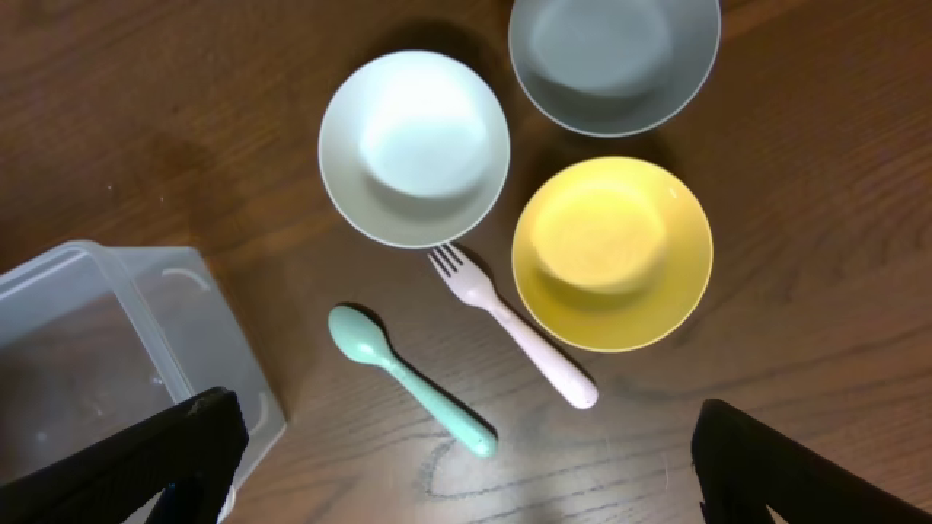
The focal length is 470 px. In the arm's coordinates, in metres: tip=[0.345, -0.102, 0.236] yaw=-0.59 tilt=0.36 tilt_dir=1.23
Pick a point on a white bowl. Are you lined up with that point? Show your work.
White bowl: at (415, 146)
Going straight down, the gripper lands at: (495, 281)
Error right in the image ≈ -0.056 m
Error up in the image ≈ 0.096 m
Image right, in the arm's axes = (cos(yaw), sin(yaw)) = (cos(-0.59), sin(-0.59)) = (0.831, -0.556)
Image up, in the arm's axes = (-sin(yaw), cos(yaw)) = (0.556, 0.831)
Move = error right × image right + error up × image up = -0.056 × (0.831, -0.556) + 0.096 × (0.556, 0.831) = (0.007, 0.111) m
Target = tip + move = (0.345, -0.102) + (0.007, 0.111) = (0.352, 0.009) m
Length of the move = √(0.007² + 0.111²) = 0.111 m
Lined up (within 0.02 m)? 0.111 ≥ 0.02, so no
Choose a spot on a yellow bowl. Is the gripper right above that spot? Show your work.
Yellow bowl: at (613, 235)
Going straight down, the gripper lands at: (495, 281)
Error right in the image ≈ 0.082 m
Error up in the image ≈ 0.034 m
Image right, in the arm's axes = (cos(yaw), sin(yaw)) = (cos(-0.59), sin(-0.59)) = (0.831, -0.556)
Image up, in the arm's axes = (-sin(yaw), cos(yaw)) = (0.556, 0.831)
Move = error right × image right + error up × image up = 0.082 × (0.831, -0.556) + 0.034 × (0.556, 0.831) = (0.087, -0.017) m
Target = tip + move = (0.345, -0.102) + (0.087, -0.017) = (0.432, -0.119) m
Length of the move = √(0.087² + (-0.017)²) = 0.089 m
Lined up (within 0.02 m)? 0.089 ≥ 0.02, so no
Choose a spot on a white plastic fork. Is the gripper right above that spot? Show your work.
White plastic fork: at (468, 281)
Going straight down, the gripper lands at: (495, 281)
Error right in the image ≈ -0.019 m
Error up in the image ≈ 0.001 m
Image right, in the arm's axes = (cos(yaw), sin(yaw)) = (cos(-0.59), sin(-0.59)) = (0.831, -0.556)
Image up, in the arm's axes = (-sin(yaw), cos(yaw)) = (0.556, 0.831)
Move = error right × image right + error up × image up = -0.019 × (0.831, -0.556) + 0.001 × (0.556, 0.831) = (-0.015, 0.011) m
Target = tip + move = (0.345, -0.102) + (-0.015, 0.011) = (0.330, -0.091) m
Length of the move = √((-0.015)² + 0.011²) = 0.019 m
Lined up (within 0.02 m)? 0.019 < 0.02, so yes
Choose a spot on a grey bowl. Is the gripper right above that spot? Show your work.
Grey bowl: at (613, 57)
Going straight down, the gripper lands at: (495, 281)
Error right in the image ≈ 0.078 m
Error up in the image ≈ 0.152 m
Image right, in the arm's axes = (cos(yaw), sin(yaw)) = (cos(-0.59), sin(-0.59)) = (0.831, -0.556)
Image up, in the arm's axes = (-sin(yaw), cos(yaw)) = (0.556, 0.831)
Move = error right × image right + error up × image up = 0.078 × (0.831, -0.556) + 0.152 × (0.556, 0.831) = (0.149, 0.083) m
Target = tip + move = (0.345, -0.102) + (0.149, 0.083) = (0.494, -0.019) m
Length of the move = √(0.149² + 0.083²) = 0.171 m
Lined up (within 0.02 m)? 0.171 ≥ 0.02, so no
